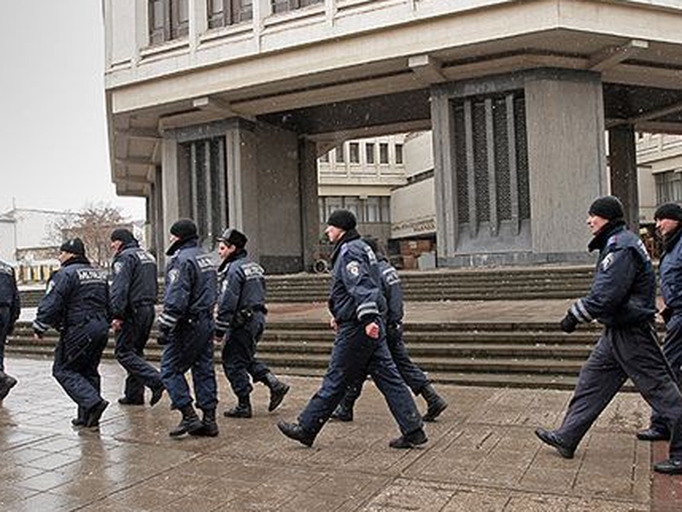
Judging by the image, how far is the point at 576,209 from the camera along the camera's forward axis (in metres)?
21.9

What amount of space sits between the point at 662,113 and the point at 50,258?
6177 centimetres

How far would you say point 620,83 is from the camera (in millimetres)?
24554

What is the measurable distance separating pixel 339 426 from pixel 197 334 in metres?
1.54

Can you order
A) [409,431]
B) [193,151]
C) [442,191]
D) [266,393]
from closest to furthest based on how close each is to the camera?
1. [409,431]
2. [266,393]
3. [442,191]
4. [193,151]

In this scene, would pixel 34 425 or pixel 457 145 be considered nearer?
pixel 34 425

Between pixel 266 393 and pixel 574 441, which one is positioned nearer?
pixel 574 441

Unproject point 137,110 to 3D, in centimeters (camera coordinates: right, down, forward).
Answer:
(-743, -532, 2689)

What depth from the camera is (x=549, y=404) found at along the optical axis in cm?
749

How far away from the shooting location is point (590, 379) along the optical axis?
5.35m

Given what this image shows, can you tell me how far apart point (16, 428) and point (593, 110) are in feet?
64.2

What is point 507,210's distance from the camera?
894 inches

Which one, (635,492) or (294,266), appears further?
(294,266)

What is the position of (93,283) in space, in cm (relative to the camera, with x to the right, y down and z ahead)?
(-243, 27, 728)

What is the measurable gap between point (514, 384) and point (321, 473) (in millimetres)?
3860

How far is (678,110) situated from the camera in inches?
1103

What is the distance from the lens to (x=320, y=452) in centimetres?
590

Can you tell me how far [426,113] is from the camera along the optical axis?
2877 centimetres

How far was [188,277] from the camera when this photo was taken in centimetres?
665

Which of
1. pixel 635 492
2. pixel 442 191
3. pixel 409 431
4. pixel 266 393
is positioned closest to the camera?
pixel 635 492

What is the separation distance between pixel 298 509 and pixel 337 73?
20.0m

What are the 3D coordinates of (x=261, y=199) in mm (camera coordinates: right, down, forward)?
(-3012, -2145, 27936)

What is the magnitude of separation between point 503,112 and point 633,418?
17413 mm
